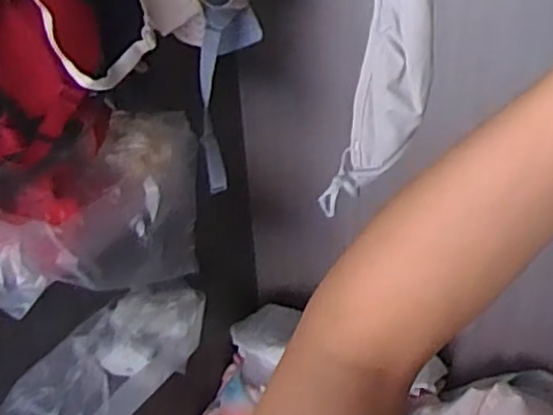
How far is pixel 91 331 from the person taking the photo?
0.855 metres

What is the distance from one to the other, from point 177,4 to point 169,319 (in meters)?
0.387

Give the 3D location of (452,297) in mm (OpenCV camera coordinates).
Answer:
(81, 41, 319)

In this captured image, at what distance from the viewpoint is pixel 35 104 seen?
655 millimetres

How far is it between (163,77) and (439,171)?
20.23 inches

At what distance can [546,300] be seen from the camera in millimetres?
956

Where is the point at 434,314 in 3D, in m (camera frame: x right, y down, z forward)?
(0.073, 0.050, 0.320)

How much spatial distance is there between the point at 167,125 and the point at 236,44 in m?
0.129

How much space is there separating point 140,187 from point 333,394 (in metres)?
0.471

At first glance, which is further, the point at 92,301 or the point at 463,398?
the point at 463,398

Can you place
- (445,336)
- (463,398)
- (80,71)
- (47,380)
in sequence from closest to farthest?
(445,336) → (80,71) → (47,380) → (463,398)

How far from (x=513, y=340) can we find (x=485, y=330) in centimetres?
5.7

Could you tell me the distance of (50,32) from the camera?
1.904 ft

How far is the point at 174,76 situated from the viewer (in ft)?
2.572

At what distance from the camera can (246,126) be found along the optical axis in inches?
42.93

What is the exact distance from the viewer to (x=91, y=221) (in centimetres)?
70.3

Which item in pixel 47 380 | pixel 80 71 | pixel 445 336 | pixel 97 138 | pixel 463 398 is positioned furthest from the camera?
pixel 463 398

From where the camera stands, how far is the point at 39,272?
0.649 meters

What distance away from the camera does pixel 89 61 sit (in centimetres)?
63.2

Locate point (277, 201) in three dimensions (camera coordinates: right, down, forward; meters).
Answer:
(0.002, -0.010, 1.184)

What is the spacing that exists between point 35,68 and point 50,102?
1.50 inches

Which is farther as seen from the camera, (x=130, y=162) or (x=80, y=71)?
(x=130, y=162)

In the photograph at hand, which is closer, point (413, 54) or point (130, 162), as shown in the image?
point (413, 54)
